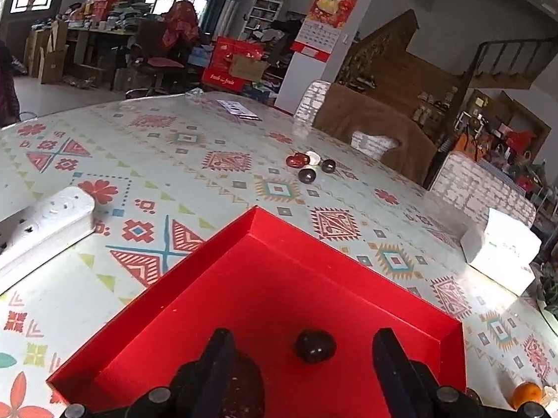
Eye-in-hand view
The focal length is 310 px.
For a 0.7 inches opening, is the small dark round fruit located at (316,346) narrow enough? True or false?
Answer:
False
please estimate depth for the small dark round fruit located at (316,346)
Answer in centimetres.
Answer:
20.4 centimetres
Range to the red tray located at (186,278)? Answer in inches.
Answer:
8.4 inches
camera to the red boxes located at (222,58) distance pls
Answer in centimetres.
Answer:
225.1 centimetres
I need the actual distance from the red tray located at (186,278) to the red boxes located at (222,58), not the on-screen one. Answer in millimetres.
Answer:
2774 millimetres
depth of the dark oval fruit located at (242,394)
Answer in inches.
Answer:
6.0 inches
